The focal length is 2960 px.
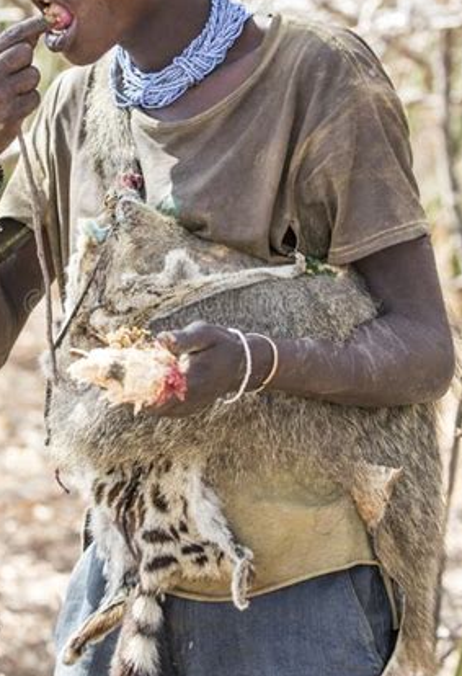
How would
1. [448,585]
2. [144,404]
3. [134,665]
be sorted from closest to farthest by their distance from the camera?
[144,404]
[134,665]
[448,585]

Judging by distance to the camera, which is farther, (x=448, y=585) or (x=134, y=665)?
(x=448, y=585)

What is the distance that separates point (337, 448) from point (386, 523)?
16 cm

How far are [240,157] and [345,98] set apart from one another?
190 millimetres

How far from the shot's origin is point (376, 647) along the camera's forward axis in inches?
164

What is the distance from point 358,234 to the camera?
4026 millimetres

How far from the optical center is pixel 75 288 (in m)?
4.32

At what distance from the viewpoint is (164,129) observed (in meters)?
4.23

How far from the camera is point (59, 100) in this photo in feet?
15.4

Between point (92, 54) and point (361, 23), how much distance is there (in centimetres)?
650

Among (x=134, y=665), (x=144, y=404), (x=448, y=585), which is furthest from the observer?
(x=448, y=585)

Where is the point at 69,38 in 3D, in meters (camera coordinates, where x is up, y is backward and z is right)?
(0.41, -4.09, -0.22)

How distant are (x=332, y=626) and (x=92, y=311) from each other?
583 millimetres

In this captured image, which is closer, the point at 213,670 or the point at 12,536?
the point at 213,670

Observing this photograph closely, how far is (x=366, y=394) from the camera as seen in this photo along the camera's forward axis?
4001 mm

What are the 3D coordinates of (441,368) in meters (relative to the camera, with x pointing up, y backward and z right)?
(-0.04, -4.07, 0.29)

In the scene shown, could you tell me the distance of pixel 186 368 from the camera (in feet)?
11.7

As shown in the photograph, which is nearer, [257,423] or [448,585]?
[257,423]

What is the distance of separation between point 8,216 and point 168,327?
668 millimetres

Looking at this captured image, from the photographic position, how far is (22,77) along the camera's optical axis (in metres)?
4.04

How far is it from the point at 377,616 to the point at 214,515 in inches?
13.4

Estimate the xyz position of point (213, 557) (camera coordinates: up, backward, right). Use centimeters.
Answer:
(-30, -406, -2)

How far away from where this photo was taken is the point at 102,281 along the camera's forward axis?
427cm
